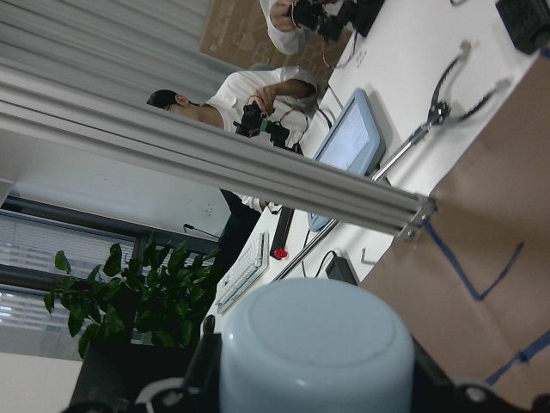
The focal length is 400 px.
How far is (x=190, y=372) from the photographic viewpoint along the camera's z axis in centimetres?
12.3

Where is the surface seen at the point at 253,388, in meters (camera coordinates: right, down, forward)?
(-0.007, 0.048, 0.103)

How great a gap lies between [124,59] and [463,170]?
299.8 cm

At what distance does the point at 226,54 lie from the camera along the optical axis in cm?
263.3

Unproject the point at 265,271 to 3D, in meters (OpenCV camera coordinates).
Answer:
(-0.045, 0.205, 1.208)

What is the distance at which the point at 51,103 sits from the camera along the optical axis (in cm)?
38.8

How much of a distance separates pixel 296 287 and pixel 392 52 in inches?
33.94

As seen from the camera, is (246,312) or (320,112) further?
(320,112)

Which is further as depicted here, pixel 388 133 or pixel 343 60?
pixel 343 60

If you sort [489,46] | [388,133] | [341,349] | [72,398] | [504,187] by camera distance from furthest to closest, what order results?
[72,398]
[388,133]
[489,46]
[504,187]
[341,349]

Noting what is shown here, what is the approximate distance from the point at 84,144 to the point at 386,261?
44.0 centimetres

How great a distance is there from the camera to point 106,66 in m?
2.971

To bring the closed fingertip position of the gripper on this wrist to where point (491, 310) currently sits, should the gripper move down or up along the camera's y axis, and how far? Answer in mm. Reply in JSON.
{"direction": "down", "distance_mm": 56}

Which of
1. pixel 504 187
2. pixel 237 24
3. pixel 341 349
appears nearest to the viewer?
pixel 341 349

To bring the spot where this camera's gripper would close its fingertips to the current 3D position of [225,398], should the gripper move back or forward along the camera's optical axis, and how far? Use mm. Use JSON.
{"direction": "back", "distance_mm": 40}

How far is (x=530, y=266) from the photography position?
0.405m

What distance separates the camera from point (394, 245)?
597 millimetres

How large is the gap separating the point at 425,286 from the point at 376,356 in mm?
453

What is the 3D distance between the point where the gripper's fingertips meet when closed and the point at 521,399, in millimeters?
339

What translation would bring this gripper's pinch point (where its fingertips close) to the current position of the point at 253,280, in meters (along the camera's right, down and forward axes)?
(-0.093, 0.182, 1.105)

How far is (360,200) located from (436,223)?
0.371 ft

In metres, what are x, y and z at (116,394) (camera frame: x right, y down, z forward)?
(-0.433, 0.505, 1.050)

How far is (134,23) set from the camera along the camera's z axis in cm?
283.3

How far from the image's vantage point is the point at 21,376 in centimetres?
222.7

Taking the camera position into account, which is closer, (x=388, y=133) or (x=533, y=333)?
(x=533, y=333)

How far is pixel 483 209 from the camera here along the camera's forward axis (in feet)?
1.553

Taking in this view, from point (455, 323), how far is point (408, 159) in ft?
1.158
